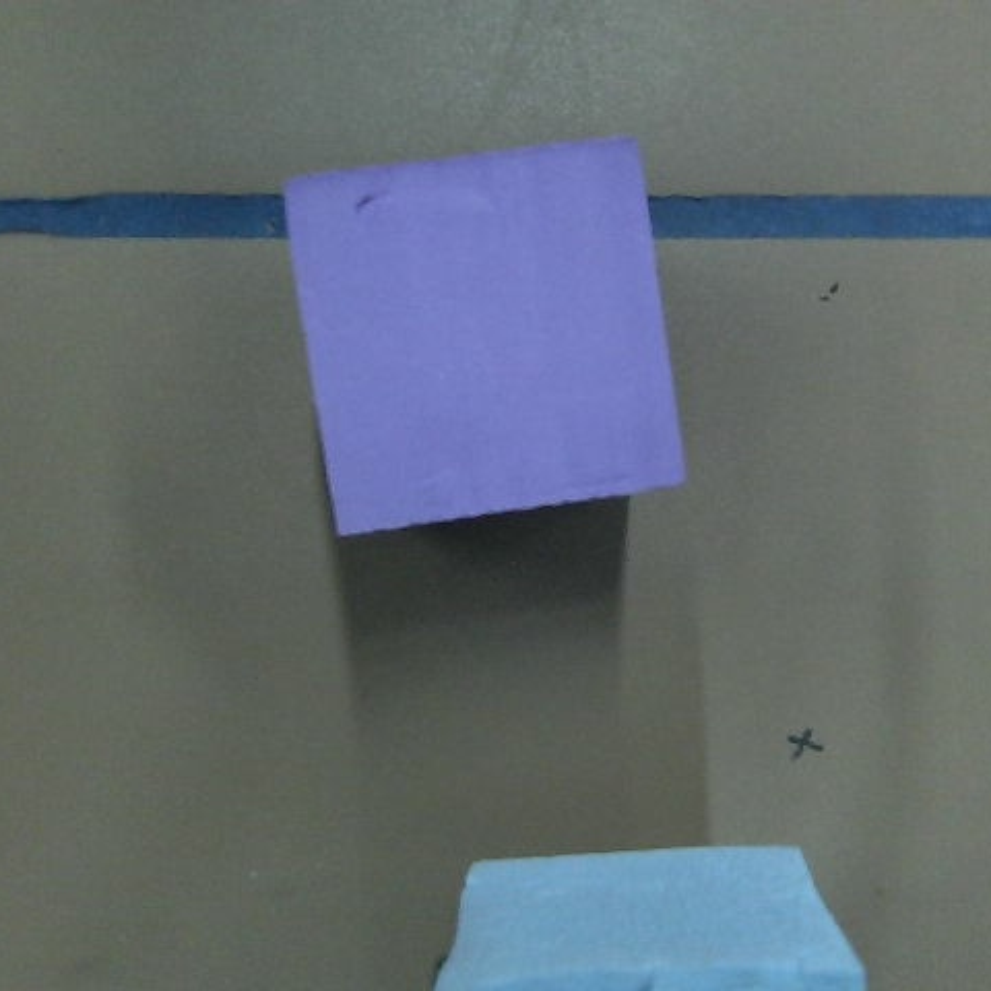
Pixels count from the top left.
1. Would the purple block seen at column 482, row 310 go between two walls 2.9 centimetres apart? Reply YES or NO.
NO.
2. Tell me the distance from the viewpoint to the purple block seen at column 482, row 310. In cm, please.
Depth: 15.8 centimetres.
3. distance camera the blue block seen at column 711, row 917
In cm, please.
I'd estimate 14.4 centimetres.
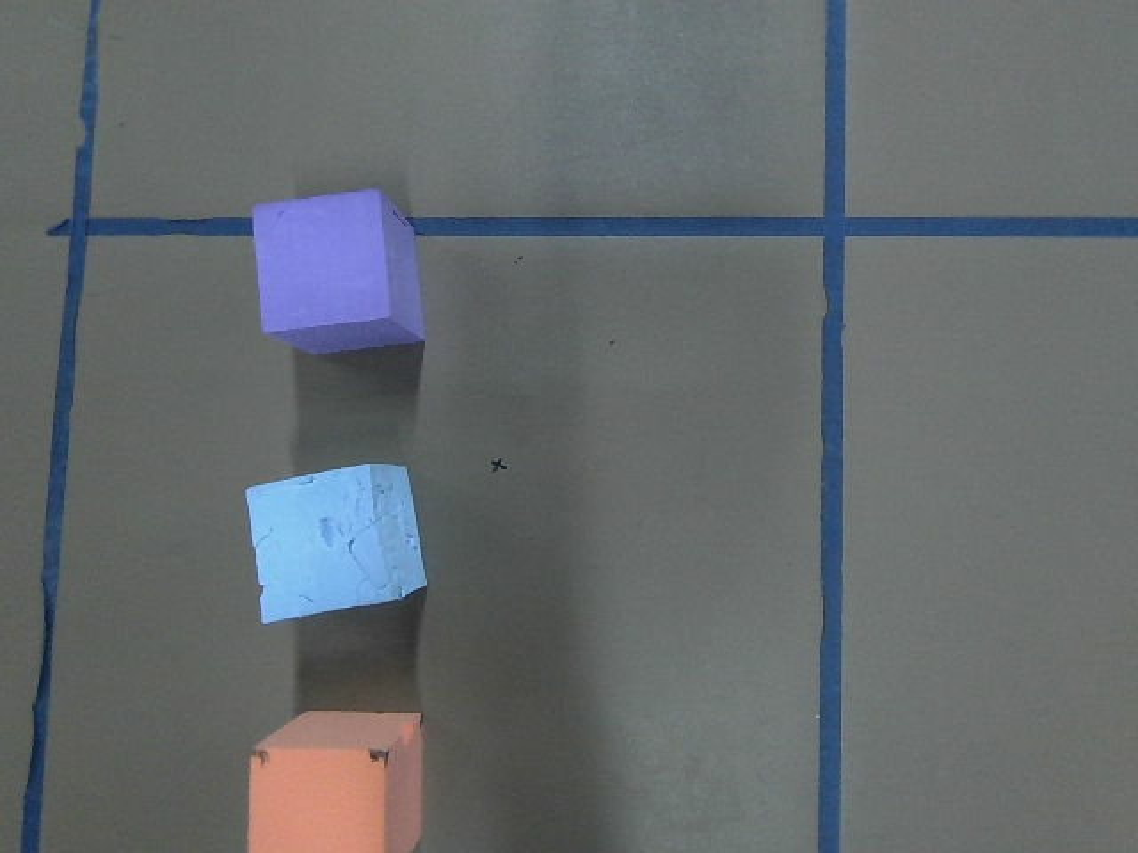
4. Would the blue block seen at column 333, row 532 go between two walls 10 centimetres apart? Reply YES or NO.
YES.
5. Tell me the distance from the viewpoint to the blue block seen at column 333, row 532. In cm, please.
Depth: 36.3 centimetres.
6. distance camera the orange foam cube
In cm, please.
I'd estimate 34.8 centimetres.
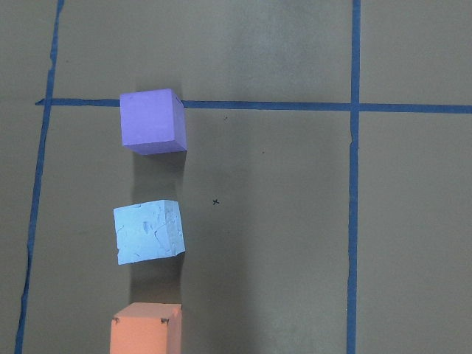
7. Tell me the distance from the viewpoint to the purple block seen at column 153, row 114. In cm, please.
Depth: 37.8 centimetres.
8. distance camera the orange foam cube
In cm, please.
I'd estimate 34.9 centimetres.
